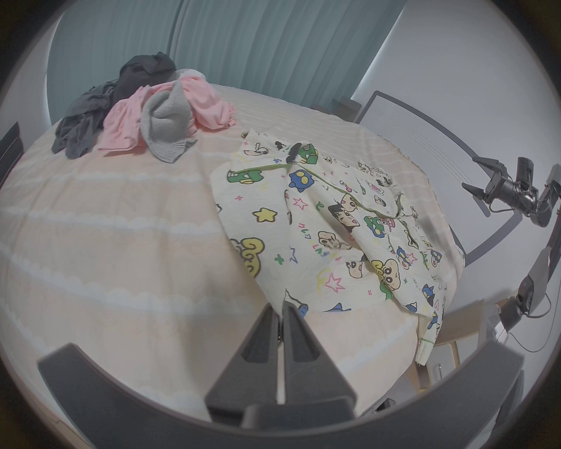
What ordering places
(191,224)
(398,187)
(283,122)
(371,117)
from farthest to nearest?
(371,117)
(283,122)
(398,187)
(191,224)

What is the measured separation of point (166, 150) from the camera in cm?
19.8

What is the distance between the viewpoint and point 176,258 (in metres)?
0.123

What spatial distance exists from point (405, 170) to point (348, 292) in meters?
0.735

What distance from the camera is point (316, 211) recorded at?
21.2 cm

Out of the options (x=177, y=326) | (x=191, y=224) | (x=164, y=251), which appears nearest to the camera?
(x=177, y=326)

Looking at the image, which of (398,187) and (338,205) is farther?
(398,187)

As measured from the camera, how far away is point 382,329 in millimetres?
144

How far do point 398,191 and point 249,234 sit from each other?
1.615 feet

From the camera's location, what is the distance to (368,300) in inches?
6.25

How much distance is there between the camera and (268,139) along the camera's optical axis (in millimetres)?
307

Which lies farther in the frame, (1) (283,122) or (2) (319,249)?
(1) (283,122)

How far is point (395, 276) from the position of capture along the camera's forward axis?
16.4 cm

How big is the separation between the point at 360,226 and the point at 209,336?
20.2 cm

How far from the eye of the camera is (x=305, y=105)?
132.0 cm

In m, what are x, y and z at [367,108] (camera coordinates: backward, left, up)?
(-1.078, -0.826, 1.088)

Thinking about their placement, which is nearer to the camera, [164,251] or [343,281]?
[164,251]

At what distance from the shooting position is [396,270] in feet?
0.546

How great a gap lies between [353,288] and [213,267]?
0.517 feet

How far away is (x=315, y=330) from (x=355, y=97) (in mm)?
1945

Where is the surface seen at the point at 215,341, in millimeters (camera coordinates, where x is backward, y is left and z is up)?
(-95, 50, -92)

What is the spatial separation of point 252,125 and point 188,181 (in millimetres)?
306

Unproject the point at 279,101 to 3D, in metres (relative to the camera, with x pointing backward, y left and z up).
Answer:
(-0.836, -0.001, 0.813)
